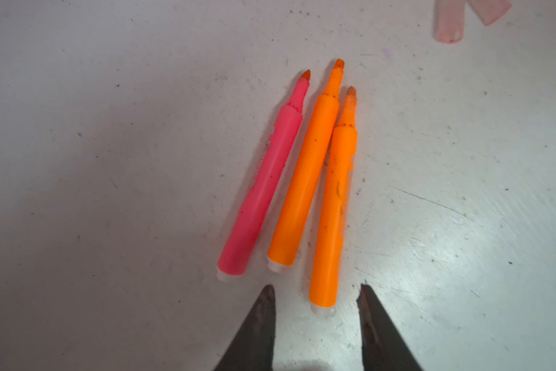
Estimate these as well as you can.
A curtain drawn across the picture starting from the right side would cover which first, the pen caps seen at [450, 8] or the pink pen seen at [262, 186]?
(A) the pen caps
(B) the pink pen
=> A
If you slide a card upward over the picture from the bottom, which of the pen caps seen at [450, 8] or the pink pen seen at [262, 186] disappears sooner?
(A) the pink pen
(B) the pen caps
=> A
If a visual-servo error is the pink pen seen at [262, 186]'s pixel position minus the pen caps seen at [450, 8]'s, does the x part of that error point right or left?
(A) left
(B) right
=> A
If objects were handed over in order from the top of the image to the bottom, which of the pink pen seen at [262, 186] or the pen caps seen at [450, 8] would be handed over first?
(A) the pink pen
(B) the pen caps
=> B
